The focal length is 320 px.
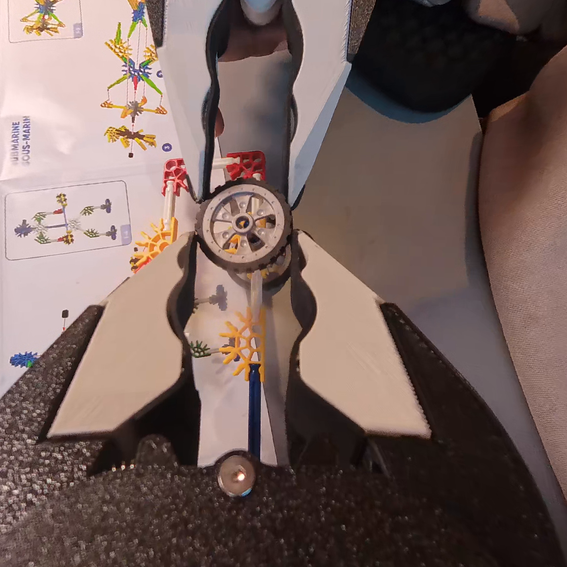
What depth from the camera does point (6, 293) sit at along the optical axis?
6.81 inches

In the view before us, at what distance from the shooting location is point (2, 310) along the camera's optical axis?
0.171 metres

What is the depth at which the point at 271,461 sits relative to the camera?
183 mm

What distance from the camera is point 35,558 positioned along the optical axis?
4.1 cm

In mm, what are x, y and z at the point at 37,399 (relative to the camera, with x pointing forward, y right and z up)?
(63, -52, -24)

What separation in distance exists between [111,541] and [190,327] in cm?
15.1

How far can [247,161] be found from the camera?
18.6cm

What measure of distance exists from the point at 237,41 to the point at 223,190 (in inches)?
3.55

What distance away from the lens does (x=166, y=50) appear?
4.89 inches

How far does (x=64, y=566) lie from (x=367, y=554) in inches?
1.60

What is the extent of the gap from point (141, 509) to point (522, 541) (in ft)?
0.187

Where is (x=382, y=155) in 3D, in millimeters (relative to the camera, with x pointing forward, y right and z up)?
(241, 69, 95)

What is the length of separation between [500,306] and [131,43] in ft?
1.037

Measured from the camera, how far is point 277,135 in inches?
9.02

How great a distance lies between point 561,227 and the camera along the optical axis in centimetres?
19.5

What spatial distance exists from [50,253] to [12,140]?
0.283 feet

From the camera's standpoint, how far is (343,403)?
0.071 metres

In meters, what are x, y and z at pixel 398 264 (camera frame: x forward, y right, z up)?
(0.224, 0.073, 0.014)
